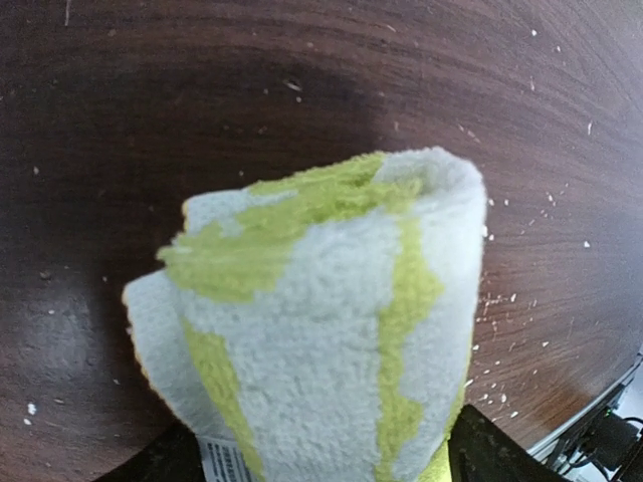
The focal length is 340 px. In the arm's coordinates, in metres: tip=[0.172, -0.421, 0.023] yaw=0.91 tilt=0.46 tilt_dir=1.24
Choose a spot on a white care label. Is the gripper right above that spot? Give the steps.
White care label: pixel (222, 459)
Going straight down, the gripper lands at: (312, 394)
Gap right in the image ≈ -0.035 m
Gap up in the image ≈ 0.009 m, ignoring height (the point only appears below the landing spot because of the viewpoint)
Image right, in the arm's axes = (cos(yaw), sin(yaw)) = (cos(0.91), sin(0.91)) = (0.614, 0.790)
Image up, in the arm's axes = (-sin(yaw), cos(yaw)) = (-0.790, 0.614)
Move = gap right · image right + gap up · image up = -0.035 · (0.614, 0.790) + 0.009 · (-0.790, 0.614) = (-0.029, -0.022) m
Goal = tip + move = (0.172, -0.421) + (-0.029, -0.022) = (0.143, -0.443) m
Length of the move = √((-0.029)² + (-0.022)²) = 0.036 m
Lined up (within 0.02 m)? 0.036 ≥ 0.02, so no
